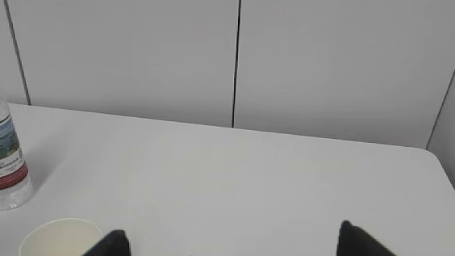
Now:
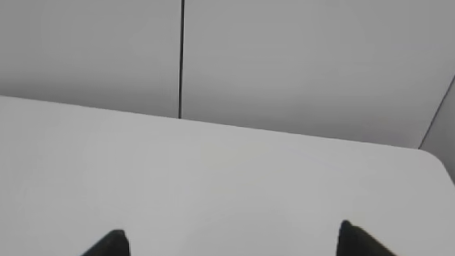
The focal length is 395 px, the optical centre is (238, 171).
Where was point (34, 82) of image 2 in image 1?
[122, 105]
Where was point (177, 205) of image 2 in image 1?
[228, 180]
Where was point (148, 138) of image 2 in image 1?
[205, 140]
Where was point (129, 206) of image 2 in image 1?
[196, 180]
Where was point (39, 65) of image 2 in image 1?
[127, 93]
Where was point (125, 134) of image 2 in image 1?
[189, 137]
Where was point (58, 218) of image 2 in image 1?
[151, 186]
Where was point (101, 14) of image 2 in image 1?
[172, 55]
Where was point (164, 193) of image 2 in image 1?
[219, 173]
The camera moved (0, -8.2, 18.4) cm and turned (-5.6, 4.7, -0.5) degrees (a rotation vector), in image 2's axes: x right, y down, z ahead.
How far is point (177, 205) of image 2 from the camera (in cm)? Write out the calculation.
In image 1: (228, 180)
Lens distortion: small
Without the rotation = (228, 180) rotated by (5.6, -4.7, 0.5) degrees = (195, 141)
Disparity in y = 141 − 205 = -64 px
Pixels from centre = 141 − 171 = -30 px
Depth = (focal length × move down − pixels from centre × move ahead) ÷ disparity = (395 × (-8.2) − (-30) × 18.4) ÷ (-64) = (-3239 − (-552)) ÷ (-64) = -2687 ÷ (-64) = 42.0 cm
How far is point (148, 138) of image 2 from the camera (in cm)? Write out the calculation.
In image 1: (205, 140)
Lens distortion: small
Without the rotation = (205, 140) rotated by (5.6, -4.7, 0.5) degrees = (172, 100)
Disparity in y = 100 − 138 = -38 px
Pixels from centre = 100 − 171 = -71 px
Depth = (focal length × move down − pixels from centre × move ahead) ÷ disparity = (395 × (-8.2) − (-71) × 18.4) ÷ (-38) = (-3239 − (-1306.4)) ÷ (-38) = -1932.6 ÷ (-38) = 50.9 cm
